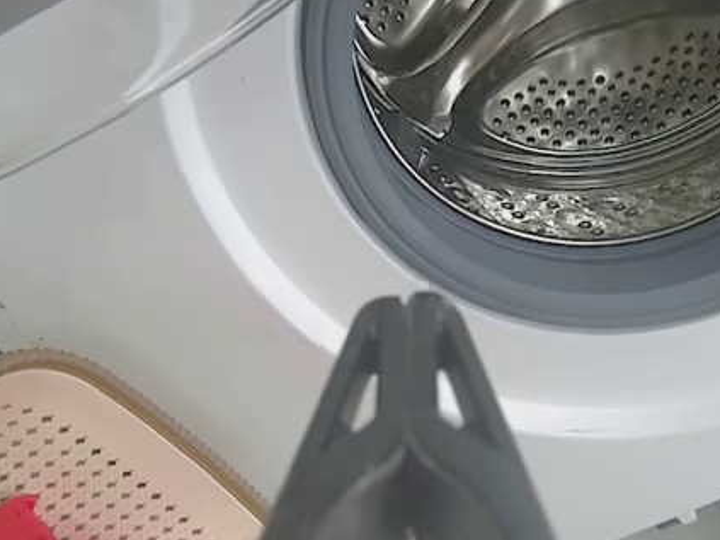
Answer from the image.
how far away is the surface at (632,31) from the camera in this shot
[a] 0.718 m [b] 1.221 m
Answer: [a] 0.718 m
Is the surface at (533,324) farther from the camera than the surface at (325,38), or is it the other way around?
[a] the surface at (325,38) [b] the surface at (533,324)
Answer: [b] the surface at (533,324)
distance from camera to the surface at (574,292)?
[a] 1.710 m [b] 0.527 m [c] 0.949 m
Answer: [b] 0.527 m
